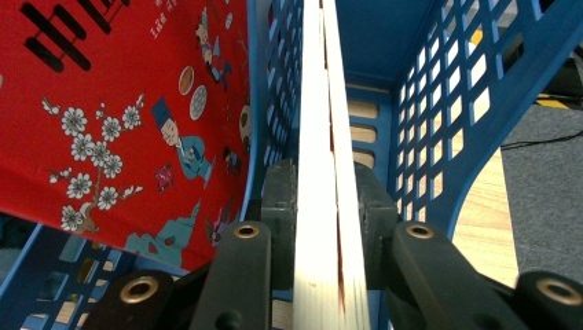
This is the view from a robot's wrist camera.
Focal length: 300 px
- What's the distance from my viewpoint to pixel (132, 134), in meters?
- About 0.096 meters
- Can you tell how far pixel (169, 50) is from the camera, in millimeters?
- About 109 millimeters
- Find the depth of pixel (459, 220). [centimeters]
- About 21.6 centimeters
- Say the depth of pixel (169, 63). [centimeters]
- About 11.0 centimeters
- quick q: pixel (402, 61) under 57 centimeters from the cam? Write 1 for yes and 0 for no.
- 1
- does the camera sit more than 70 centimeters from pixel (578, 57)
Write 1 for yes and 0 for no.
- 1
